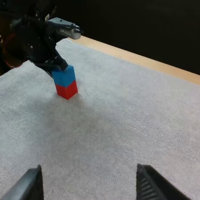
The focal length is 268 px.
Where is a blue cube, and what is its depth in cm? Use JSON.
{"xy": [64, 76], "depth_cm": 62.9}
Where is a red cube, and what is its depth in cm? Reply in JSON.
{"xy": [66, 89], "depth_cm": 65.7}
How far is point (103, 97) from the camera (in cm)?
66.0
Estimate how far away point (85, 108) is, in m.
0.640
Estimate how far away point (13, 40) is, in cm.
229.2
